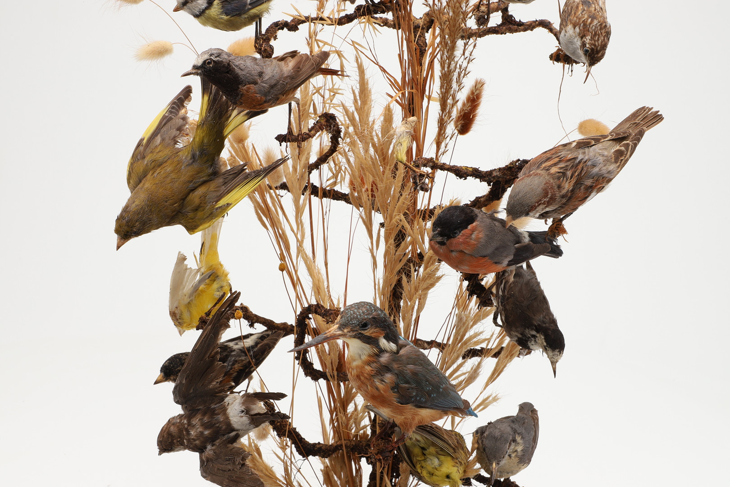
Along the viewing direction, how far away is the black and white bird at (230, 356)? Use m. 0.753 m.
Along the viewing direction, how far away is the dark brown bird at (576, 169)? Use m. 0.649 m.
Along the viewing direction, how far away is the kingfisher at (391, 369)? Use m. 0.641 m.
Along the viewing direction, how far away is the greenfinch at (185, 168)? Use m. 0.681 m.
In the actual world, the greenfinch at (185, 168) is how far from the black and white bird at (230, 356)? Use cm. 17.3 cm.
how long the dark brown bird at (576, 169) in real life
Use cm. 13.8 cm.
